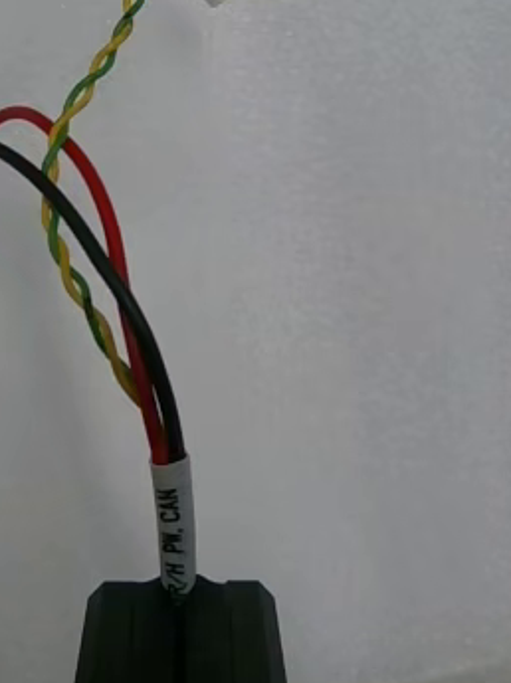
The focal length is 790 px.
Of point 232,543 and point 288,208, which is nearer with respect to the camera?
point 288,208

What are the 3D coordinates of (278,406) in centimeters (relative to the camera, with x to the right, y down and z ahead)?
(0.5, 1.4, 17.5)

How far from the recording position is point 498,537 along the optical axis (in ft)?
0.64

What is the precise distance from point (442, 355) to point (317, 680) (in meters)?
0.08

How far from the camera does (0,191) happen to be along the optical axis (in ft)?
0.49

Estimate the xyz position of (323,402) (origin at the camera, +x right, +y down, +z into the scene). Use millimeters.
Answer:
(15, 13, 177)

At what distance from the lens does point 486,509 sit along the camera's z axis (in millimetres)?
192

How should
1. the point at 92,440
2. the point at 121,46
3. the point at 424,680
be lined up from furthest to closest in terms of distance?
the point at 424,680, the point at 92,440, the point at 121,46

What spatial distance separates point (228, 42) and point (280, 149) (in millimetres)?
24

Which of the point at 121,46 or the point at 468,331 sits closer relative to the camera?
the point at 121,46

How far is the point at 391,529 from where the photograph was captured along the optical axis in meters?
0.19

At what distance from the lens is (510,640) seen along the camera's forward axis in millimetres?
204

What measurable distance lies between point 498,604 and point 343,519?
45mm

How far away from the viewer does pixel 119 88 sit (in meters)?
0.15

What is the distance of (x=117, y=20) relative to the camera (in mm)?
144

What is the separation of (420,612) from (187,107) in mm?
129

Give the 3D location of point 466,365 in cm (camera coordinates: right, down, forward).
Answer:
(4.6, 0.5, 18.0)

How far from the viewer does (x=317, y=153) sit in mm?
159

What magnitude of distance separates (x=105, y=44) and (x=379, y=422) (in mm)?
100

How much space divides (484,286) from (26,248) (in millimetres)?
98

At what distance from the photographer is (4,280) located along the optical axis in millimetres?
157

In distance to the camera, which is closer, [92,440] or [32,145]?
[32,145]

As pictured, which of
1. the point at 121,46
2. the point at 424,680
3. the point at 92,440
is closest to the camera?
the point at 121,46
